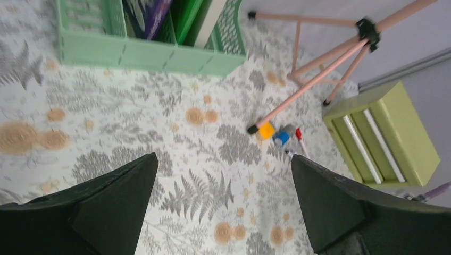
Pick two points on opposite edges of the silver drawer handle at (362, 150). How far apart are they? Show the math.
Real size ~ 24.5 cm
Edges: (344, 116), (380, 183)
Size in the image = sqrt((380 - 344)**2 + (183 - 116)**2) = 76 px
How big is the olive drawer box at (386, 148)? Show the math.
Real size ~ 30.0 cm
Edges: (359, 94), (405, 186)
Size in the image = sqrt((405 - 359)**2 + (186 - 94)**2) = 103 px
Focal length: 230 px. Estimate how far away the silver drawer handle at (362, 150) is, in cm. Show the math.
Depth = focal length * real size / size in the image = 230 * 24.5 / 76 = 74.1 cm
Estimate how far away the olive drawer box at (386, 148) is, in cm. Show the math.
Depth = focal length * real size / size in the image = 230 * 30.0 / 103 = 67.0 cm
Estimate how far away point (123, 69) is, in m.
0.41
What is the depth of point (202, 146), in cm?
46.9
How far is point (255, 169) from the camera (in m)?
0.53
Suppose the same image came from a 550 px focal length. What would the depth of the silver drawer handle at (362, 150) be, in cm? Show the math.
Depth = focal length * real size / size in the image = 550 * 24.5 / 76 = 177.3 cm
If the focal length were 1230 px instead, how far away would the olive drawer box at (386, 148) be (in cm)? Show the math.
Depth = focal length * real size / size in the image = 1230 * 30.0 / 103 = 358.3 cm
